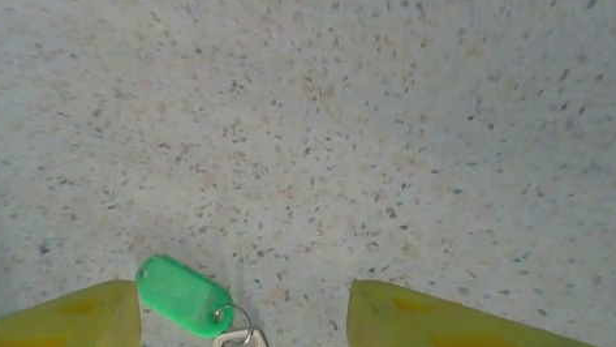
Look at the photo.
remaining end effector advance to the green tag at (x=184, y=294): 3.9 inches
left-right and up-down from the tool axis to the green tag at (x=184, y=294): Left 1.0 inches / down 3.9 inches
